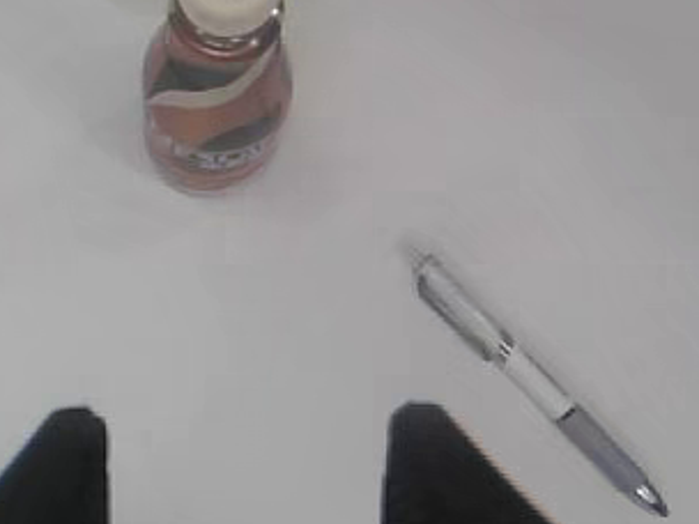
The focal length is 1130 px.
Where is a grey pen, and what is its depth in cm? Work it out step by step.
Position in the image: (438, 286)
Edges: (411, 261), (665, 514)
Apparent size = sqrt((665 - 411)^2 + (514 - 261)^2) = 359 px
True size: about 14.2 cm
Distance from the camera = focal length * true size / apparent size = 1130 * 14.2 / 359 = 44.7 cm
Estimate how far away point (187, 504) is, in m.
0.453
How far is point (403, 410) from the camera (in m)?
0.461
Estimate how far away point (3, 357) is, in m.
0.464
